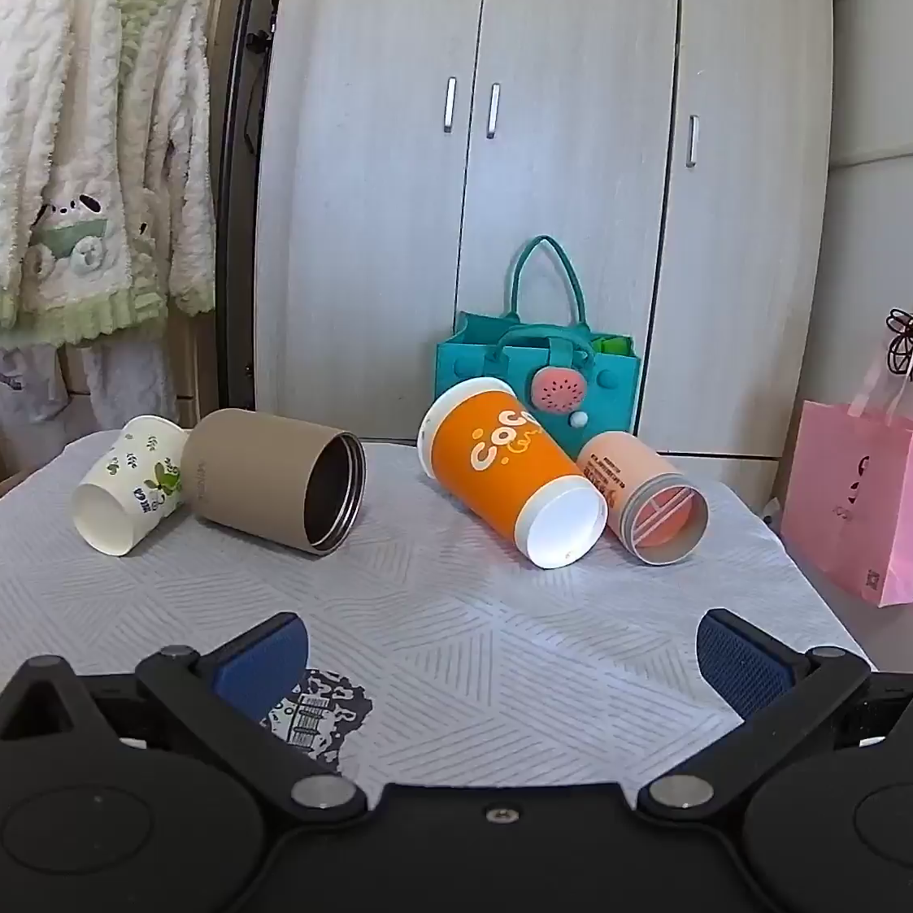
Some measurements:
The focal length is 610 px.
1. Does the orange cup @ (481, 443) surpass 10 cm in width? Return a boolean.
False
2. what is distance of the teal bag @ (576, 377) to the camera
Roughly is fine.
83 cm.
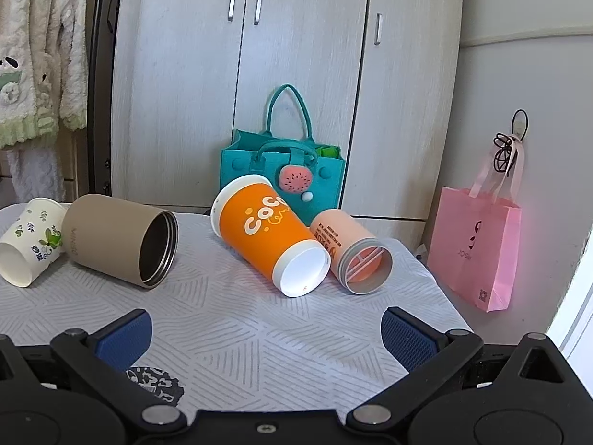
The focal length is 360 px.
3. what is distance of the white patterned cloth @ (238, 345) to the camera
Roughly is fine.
27 cm.
